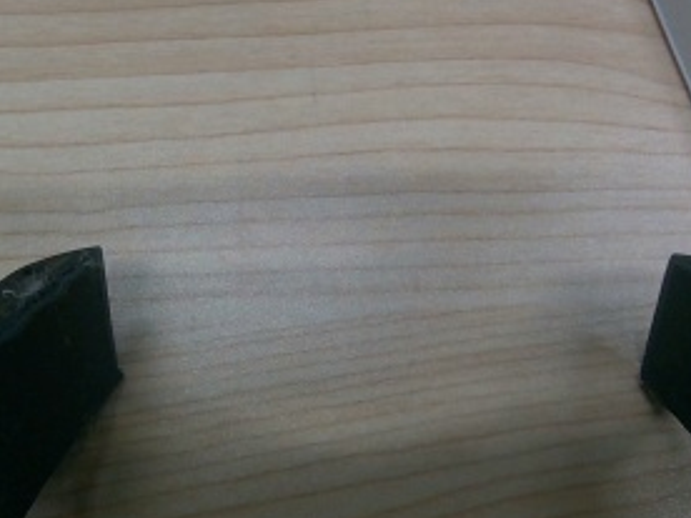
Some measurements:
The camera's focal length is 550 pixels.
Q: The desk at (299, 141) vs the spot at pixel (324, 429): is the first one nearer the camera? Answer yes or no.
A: No.
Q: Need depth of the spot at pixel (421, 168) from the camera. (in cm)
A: Around 11.4 cm.
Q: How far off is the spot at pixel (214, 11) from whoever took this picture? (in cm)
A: Around 13.1 cm.
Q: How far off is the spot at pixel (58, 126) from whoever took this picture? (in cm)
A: Around 11.6 cm.
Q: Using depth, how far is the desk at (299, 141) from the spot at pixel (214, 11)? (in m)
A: Around 0.045 m.
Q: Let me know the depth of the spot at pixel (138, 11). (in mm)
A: Around 131 mm.
